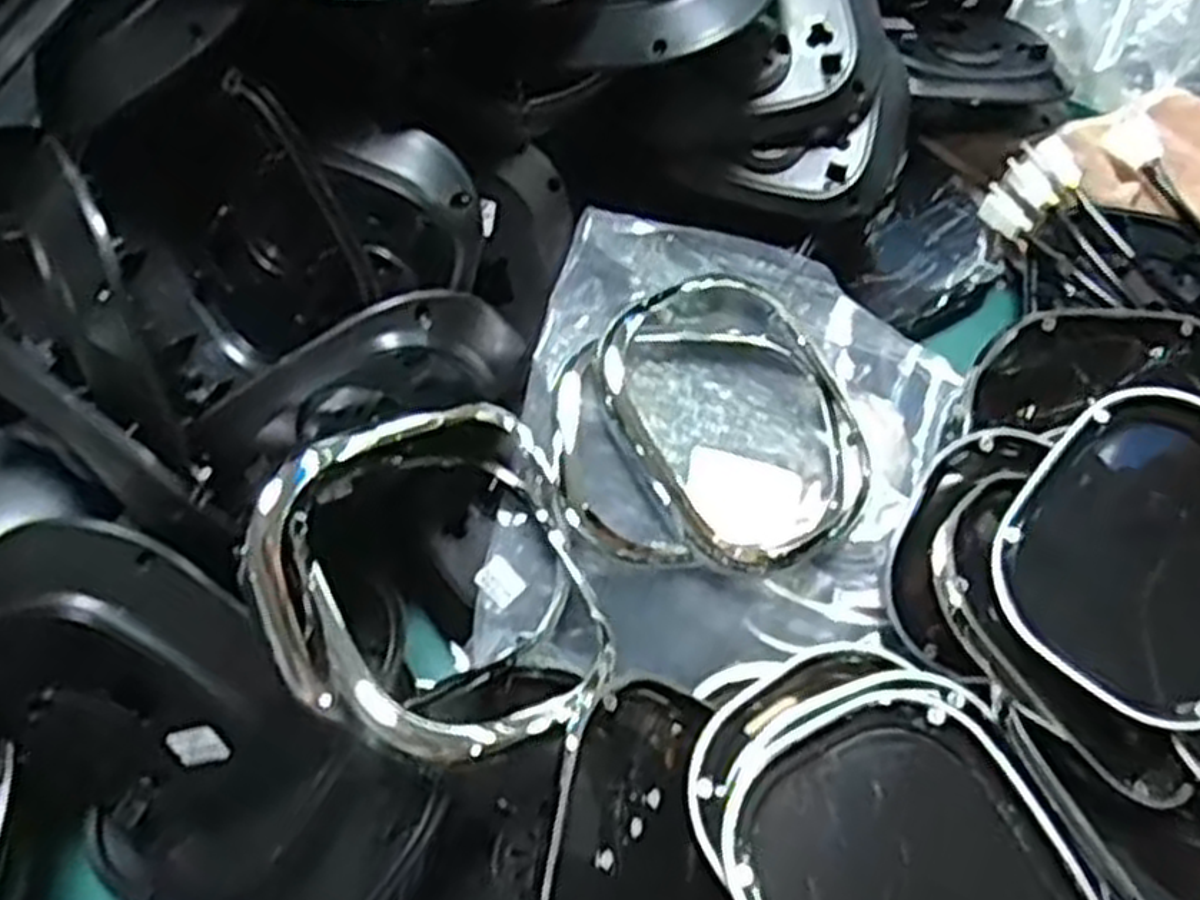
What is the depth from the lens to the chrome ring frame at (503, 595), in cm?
42.9
